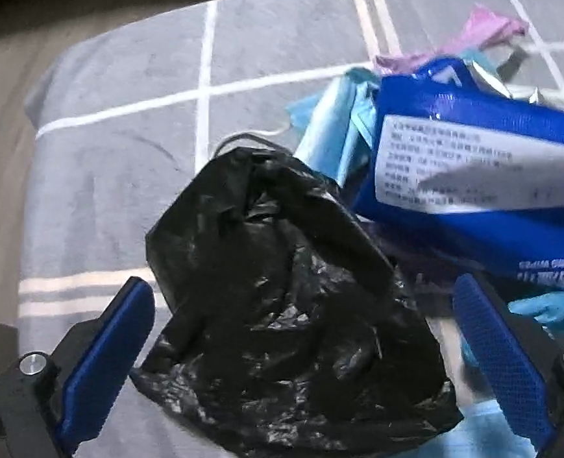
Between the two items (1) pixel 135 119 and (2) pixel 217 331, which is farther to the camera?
(1) pixel 135 119

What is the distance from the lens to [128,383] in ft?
0.614

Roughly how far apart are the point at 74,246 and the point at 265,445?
16.0 cm

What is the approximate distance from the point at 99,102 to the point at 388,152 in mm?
214

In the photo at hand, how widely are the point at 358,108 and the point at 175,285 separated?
0.125 meters

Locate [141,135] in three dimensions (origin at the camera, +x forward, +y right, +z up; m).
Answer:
(0.241, -0.091, 0.058)

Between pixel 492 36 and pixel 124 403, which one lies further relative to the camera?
pixel 492 36

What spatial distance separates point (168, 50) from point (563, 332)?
30.1 centimetres

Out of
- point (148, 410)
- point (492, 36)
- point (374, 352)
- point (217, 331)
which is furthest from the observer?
point (492, 36)

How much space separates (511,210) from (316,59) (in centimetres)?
16.6

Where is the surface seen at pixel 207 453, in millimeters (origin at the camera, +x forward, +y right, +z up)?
(170, -37, -111)

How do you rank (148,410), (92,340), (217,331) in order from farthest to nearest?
(148,410) → (217,331) → (92,340)

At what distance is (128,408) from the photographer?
0.182 meters

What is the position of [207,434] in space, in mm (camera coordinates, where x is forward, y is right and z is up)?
(148, -31, -86)

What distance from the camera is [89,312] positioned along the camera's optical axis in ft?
0.665

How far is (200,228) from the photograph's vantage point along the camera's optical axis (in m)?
0.167

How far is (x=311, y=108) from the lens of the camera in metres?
0.201

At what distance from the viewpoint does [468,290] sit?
10.1cm

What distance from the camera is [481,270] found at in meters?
0.149

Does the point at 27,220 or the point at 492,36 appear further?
the point at 27,220

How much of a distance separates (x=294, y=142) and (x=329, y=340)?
0.126 meters

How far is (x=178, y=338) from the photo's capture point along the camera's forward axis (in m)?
0.162

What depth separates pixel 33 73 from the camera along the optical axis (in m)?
0.624
